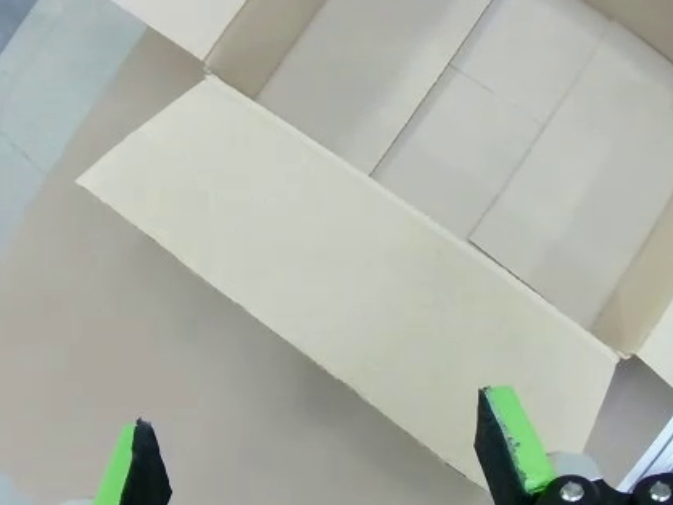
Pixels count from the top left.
Operator: Which is closer to where the photo was taken from, the point at [248, 336] or the point at [42, 132]?
Robot: the point at [248, 336]
Operator: Which is closer to where the photo was taken from, the point at [174, 161] or the point at [86, 71]?
Robot: the point at [174, 161]
Operator: Which is closer to where the photo was taken from, the point at [272, 486] or the point at [256, 124]?
Robot: the point at [256, 124]
Operator: Report the depth value at the point at [664, 180].
Robot: 0.437 m
Operator: How far off is the point at [174, 161] from the point at [42, 132]?
Robot: 1.403 m
